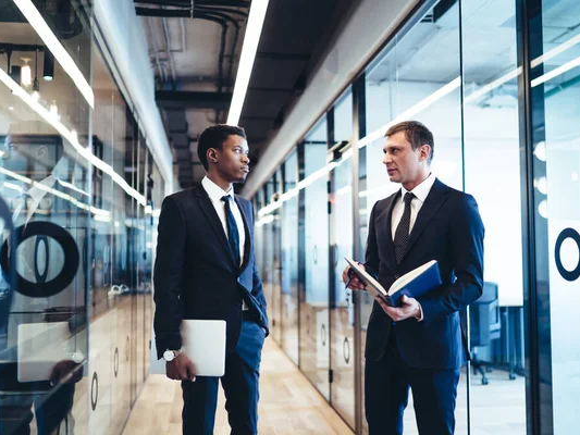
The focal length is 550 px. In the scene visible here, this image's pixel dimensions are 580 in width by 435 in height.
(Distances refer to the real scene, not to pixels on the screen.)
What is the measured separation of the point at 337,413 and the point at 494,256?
8.98ft

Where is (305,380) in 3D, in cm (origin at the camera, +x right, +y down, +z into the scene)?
(17, 179, 606)

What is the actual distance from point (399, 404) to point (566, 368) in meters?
0.61

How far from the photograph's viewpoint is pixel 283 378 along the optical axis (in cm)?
609

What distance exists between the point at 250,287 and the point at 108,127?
190 cm

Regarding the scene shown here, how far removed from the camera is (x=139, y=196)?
5496 millimetres

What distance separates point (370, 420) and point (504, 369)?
14.6 feet

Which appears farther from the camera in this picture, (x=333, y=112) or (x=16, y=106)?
(x=333, y=112)

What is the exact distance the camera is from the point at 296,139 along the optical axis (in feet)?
21.3

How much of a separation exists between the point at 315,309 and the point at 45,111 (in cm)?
435

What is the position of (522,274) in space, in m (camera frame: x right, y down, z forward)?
(0.85, 0.21, 2.01)

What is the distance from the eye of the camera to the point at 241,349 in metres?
2.17

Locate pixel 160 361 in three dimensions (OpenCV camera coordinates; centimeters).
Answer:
(-49, 54, 207)

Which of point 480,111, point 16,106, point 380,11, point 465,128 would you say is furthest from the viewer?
point 480,111

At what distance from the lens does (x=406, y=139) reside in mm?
2129

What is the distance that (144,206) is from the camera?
19.5 ft

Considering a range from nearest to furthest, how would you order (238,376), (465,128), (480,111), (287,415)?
(238,376)
(465,128)
(287,415)
(480,111)

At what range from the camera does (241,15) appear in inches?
192

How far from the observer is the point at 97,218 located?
319 cm

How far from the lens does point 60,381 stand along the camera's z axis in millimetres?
2302

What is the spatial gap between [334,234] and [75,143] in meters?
2.78

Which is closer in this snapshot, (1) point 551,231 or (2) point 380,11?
(1) point 551,231

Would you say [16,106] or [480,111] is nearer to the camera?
[16,106]
